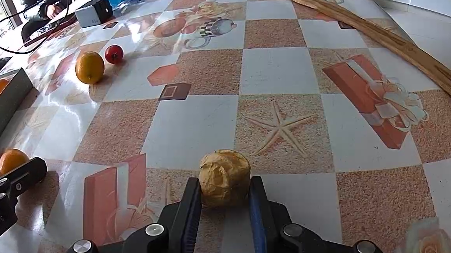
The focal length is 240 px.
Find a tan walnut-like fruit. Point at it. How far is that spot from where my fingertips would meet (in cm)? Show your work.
Where the fingertips would meet: pixel (228, 189), depth ≈ 12.9 cm
Tan walnut-like fruit: pixel (225, 178), depth ≈ 10.5 cm
Ahead = object depth - fingertip depth = 10.5 - 12.9 = -2.4 cm
Right of the fingertips ≈ -0.2 cm
Down from the fingertips ≈ -1.2 cm
Total distance = sqrt(ahead^2 + right^2 + down^2) = sqrt((-2.4)^2 + (-0.2)^2 + (-1.2)^2) = 2.7 cm
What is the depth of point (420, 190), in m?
0.11
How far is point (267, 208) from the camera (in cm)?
8.7
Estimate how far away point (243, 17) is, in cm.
27.4
